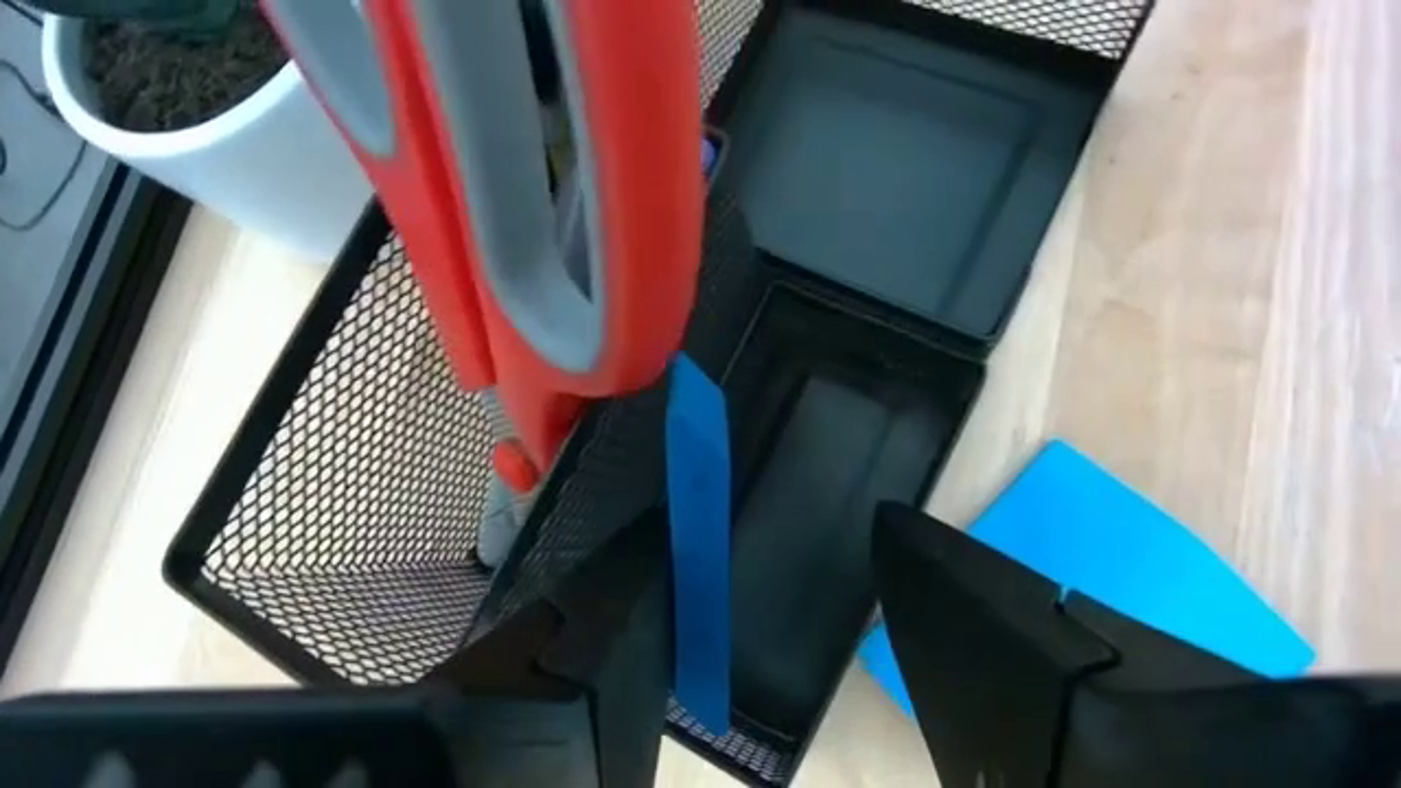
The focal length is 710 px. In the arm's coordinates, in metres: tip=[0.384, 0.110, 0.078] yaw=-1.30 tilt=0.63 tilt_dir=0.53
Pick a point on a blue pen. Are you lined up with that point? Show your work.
Blue pen: at (701, 613)
Going straight down, the gripper lands at: (803, 550)
Error right in the picture ≈ -0.009 m
Error up in the picture ≈ -0.012 m
Picture right, in the arm's axes = (cos(yaw), sin(yaw)) = (cos(-1.30), sin(-1.30)) = (0.267, -0.964)
Picture up, in the arm's axes = (-sin(yaw), cos(yaw)) = (0.964, 0.267)
Move = error right × picture right + error up × picture up = -0.009 × (0.267, -0.964) + (-0.012) × (0.964, 0.267) = (-0.014, 0.005) m
Goal = tip + move = (0.384, 0.110) + (-0.014, 0.005) = (0.370, 0.115) m
Length of the move = √((-0.014)² + 0.005²) = 0.015 m
Lined up (within 0.02 m)? 0.015 < 0.02, so yes
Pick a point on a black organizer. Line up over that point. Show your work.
Black organizer: at (898, 154)
Going straight down, the gripper lands at: (803, 550)
Error right in the picture ≈ 0.031 m
Error up in the picture ≈ 0.112 m
Picture right, in the arm's axes = (cos(yaw), sin(yaw)) = (cos(-1.30), sin(-1.30)) = (0.267, -0.964)
Picture up, in the arm's axes = (-sin(yaw), cos(yaw)) = (0.964, 0.267)
Move = error right × picture right + error up × picture up = 0.031 × (0.267, -0.964) + 0.112 × (0.964, 0.267) = (0.116, 0.000) m
Goal = tip + move = (0.384, 0.110) + (0.116, 0.000) = (0.500, 0.110) m
Length of the move = √(0.116² + 0.000²) = 0.116 m
Lined up already (within 0.02 m)? 0.116 ≥ 0.02, so no
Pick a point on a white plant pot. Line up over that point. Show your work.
White plant pot: at (200, 132)
Going straight down, the gripper lands at: (803, 550)
Error right in the picture ≈ -0.137 m
Error up in the picture ≈ 0.097 m
Picture right, in the arm's axes = (cos(yaw), sin(yaw)) = (cos(-1.30), sin(-1.30)) = (0.267, -0.964)
Picture up, in the arm's axes = (-sin(yaw), cos(yaw)) = (0.964, 0.267)
Move = error right × picture right + error up × picture up = -0.137 × (0.267, -0.964) + 0.097 × (0.964, 0.267) = (0.057, 0.158) m
Goal = tip + move = (0.384, 0.110) + (0.057, 0.158) = (0.441, 0.268) m
Length of the move = √(0.057² + 0.158²) = 0.168 m
Lined up already (within 0.02 m)? 0.168 ≥ 0.02, so no
